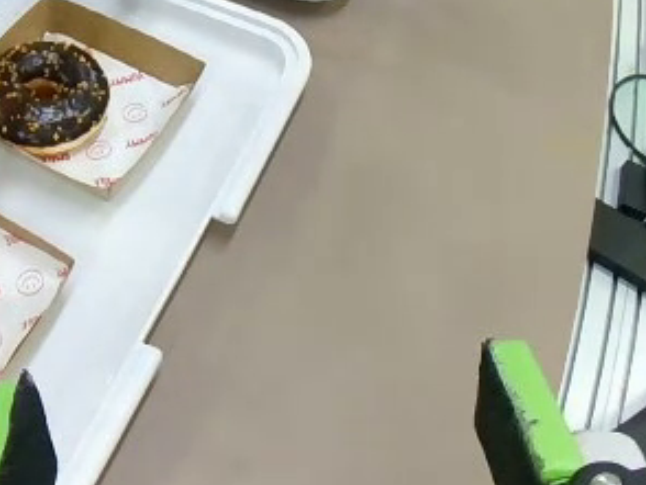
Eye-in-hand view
Operator: How far is the point at (x=40, y=224) from where the picture was taken? No need to be exact.
Robot: About 505 millimeters from the camera.
Operator: What's the z-distance of the point at (x=407, y=172) from the camera? No need to be exact.
Robot: Depth: 658 millimeters.
Operator: Estimate the distance from the camera to the point at (x=38, y=244). No need to be exact.
Robot: 490 millimeters, roughly.
Operator: How far apart are the point at (x=475, y=301) and the point at (x=407, y=172) in real space, point to point? No need to be exact.
Robot: Approximately 126 millimeters.
